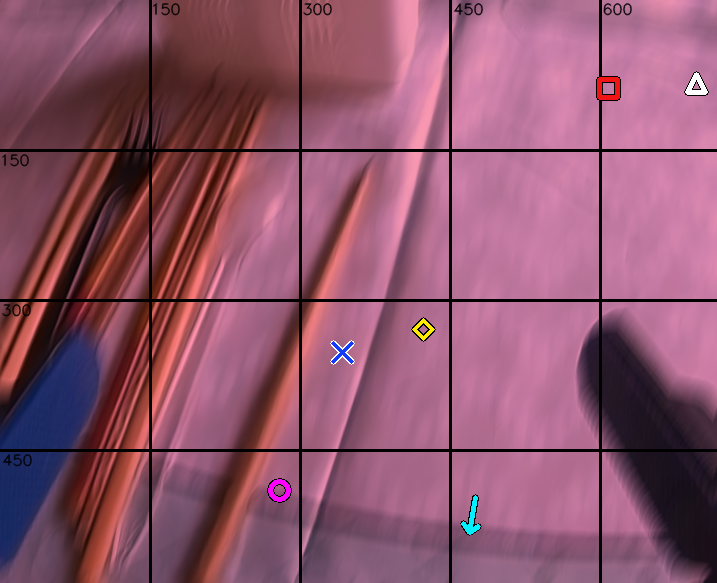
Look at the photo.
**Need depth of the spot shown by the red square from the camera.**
10.8 inches

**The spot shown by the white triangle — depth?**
10.6 inches

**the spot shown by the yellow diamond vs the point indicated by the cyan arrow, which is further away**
the spot shown by the yellow diamond

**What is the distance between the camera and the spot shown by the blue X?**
9.0 inches

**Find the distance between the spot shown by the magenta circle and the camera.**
8.1 inches

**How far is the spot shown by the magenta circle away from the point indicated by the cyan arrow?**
2.7 inches

